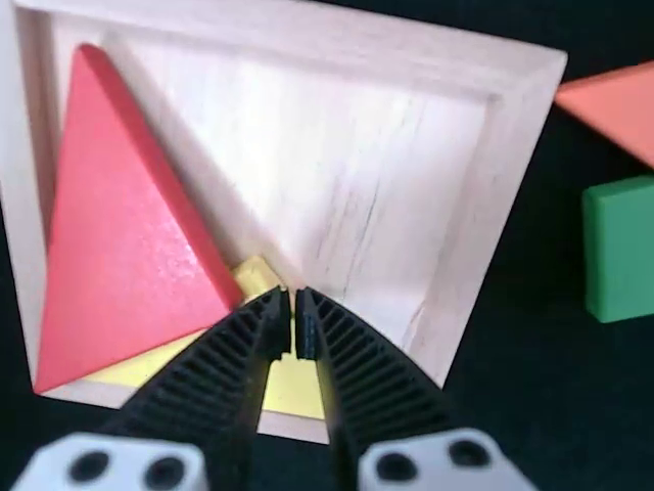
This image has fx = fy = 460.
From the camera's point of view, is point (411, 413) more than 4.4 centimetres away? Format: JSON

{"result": true}

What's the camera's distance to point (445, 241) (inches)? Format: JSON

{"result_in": 4.9}

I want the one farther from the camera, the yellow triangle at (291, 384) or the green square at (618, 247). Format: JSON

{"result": "yellow triangle"}

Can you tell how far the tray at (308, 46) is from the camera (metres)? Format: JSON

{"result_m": 0.102}

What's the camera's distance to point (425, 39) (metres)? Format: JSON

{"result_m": 0.100}

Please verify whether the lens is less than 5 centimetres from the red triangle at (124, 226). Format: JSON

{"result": false}

